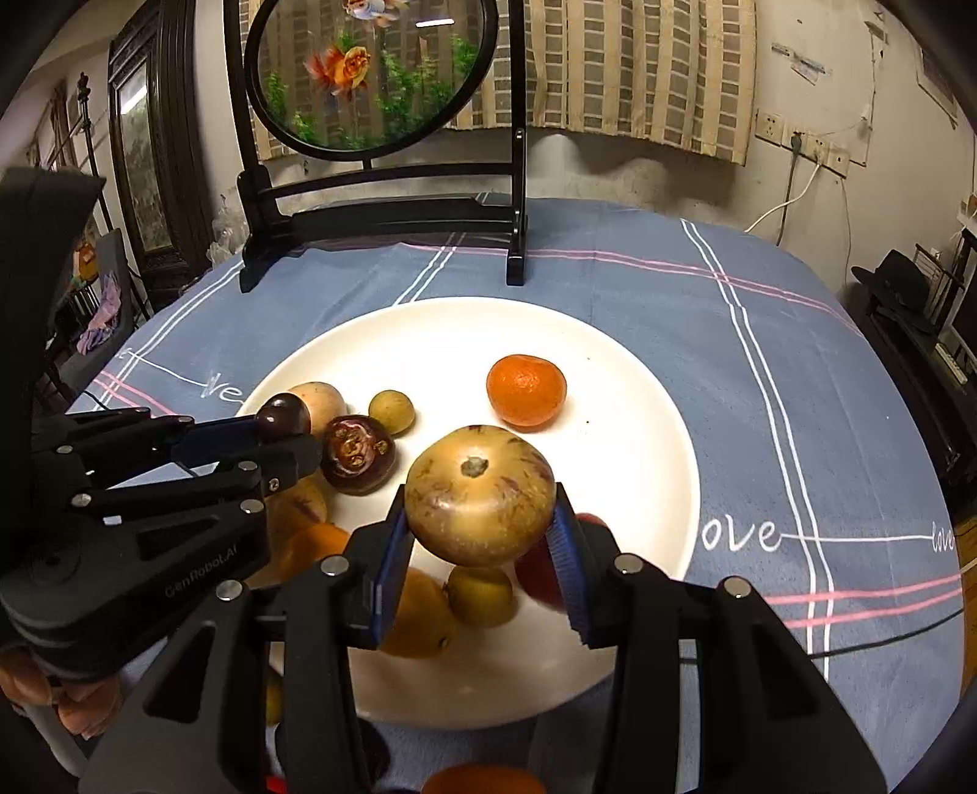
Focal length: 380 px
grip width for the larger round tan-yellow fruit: 0.042 meters
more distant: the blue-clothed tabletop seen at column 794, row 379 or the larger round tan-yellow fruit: the blue-clothed tabletop
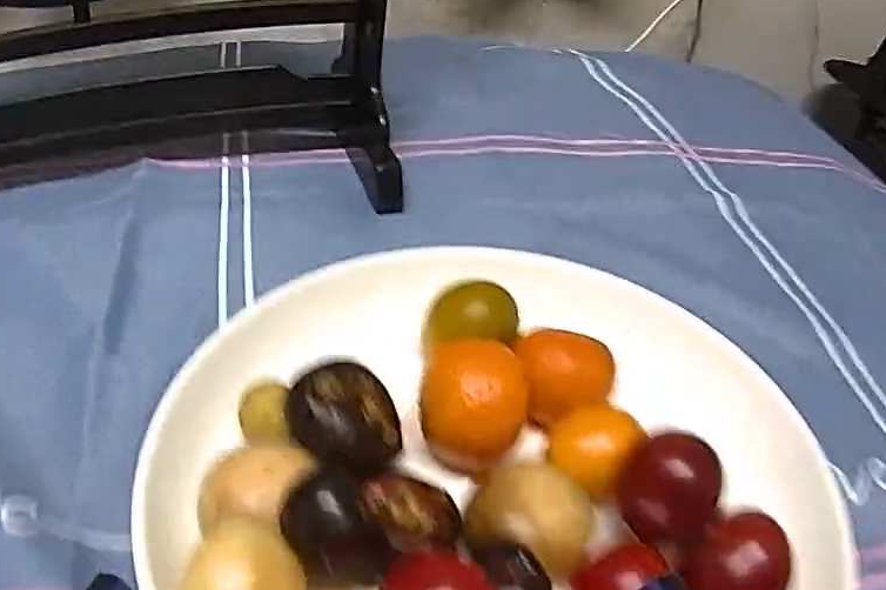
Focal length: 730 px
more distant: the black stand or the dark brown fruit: the black stand
